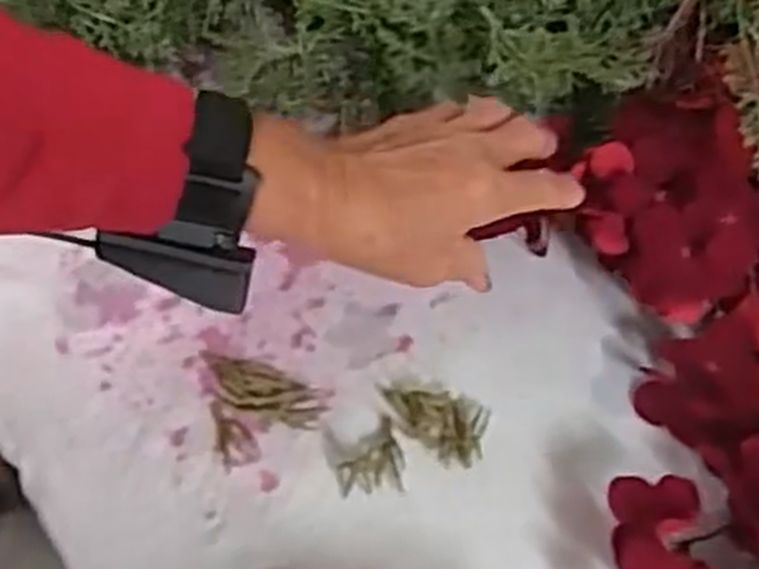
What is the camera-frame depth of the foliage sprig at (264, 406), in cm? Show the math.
Edge pixels: (209, 407), (326, 407)
Real size parallel to the image plane ≈ 6.5 cm
Size in pixels = 326 − 209 = 117 px
Focal length ≈ 990 px
Distance from the camera = focal length × real size ÷ size in pixels = 990 × 6.5 ÷ 117 = 55.0 cm
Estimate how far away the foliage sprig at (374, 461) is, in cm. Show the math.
Edge pixels: (382, 417), (382, 488)
Real size parallel to the image plane ≈ 3.8 cm
Size in pixels = 488 − 417 = 71 px
Distance from the camera = focal length × real size ÷ size in pixels = 990 × 3.8 ÷ 71 = 53.0 cm
